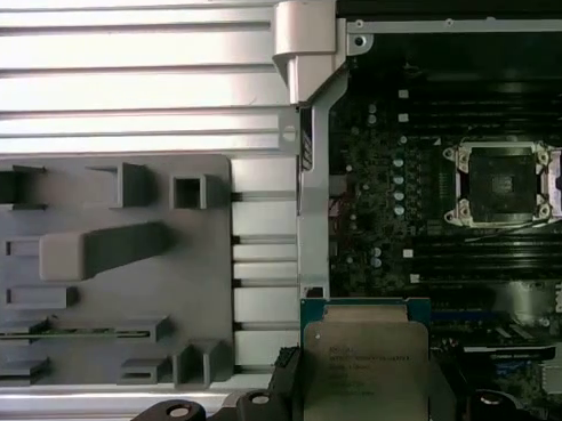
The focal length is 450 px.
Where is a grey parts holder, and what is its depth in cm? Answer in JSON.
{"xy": [113, 244], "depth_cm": 32.0}
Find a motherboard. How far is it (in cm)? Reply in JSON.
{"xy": [498, 200], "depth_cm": 39.5}
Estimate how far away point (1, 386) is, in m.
0.386
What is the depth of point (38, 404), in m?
0.414
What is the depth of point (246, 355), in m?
0.416
